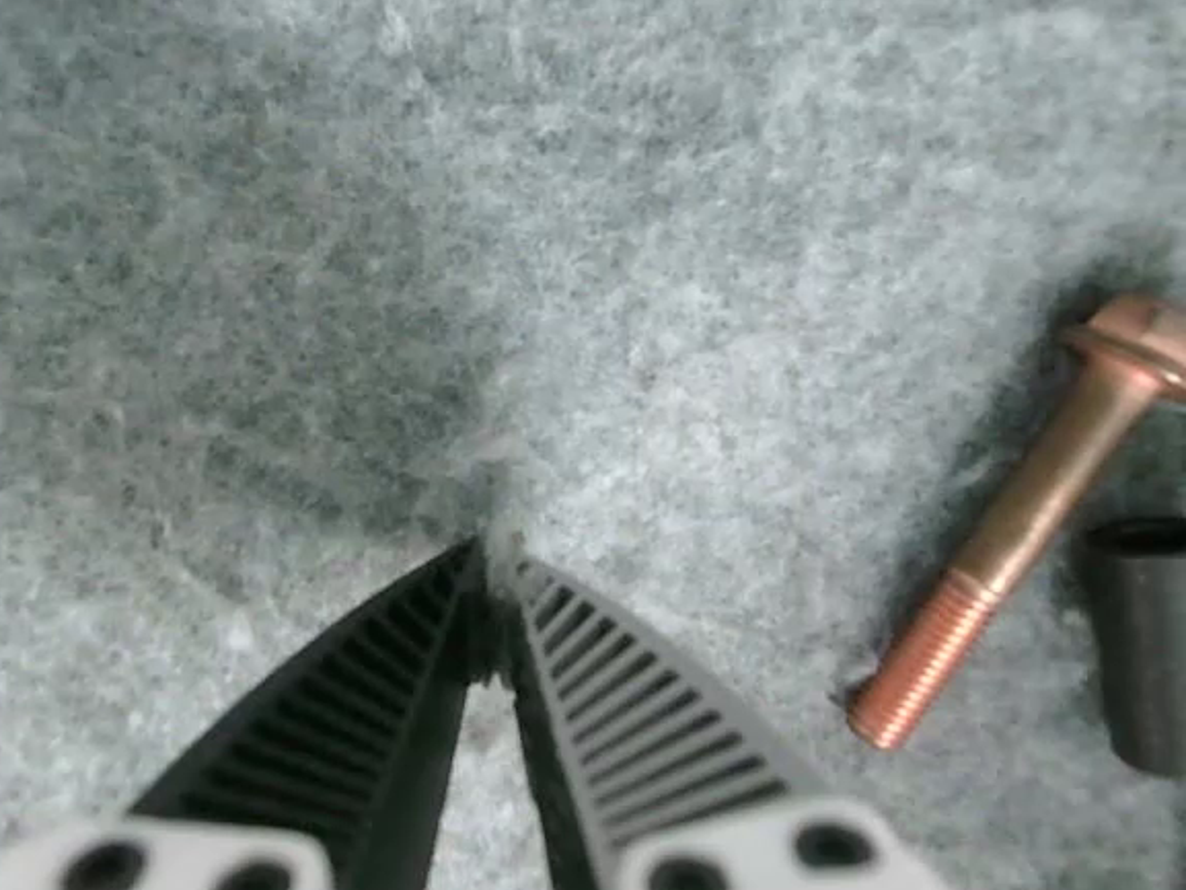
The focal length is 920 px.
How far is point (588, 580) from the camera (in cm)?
14.1
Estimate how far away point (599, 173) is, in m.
0.133
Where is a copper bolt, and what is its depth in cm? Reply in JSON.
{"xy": [1020, 531], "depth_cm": 13.5}
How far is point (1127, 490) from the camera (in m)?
0.139
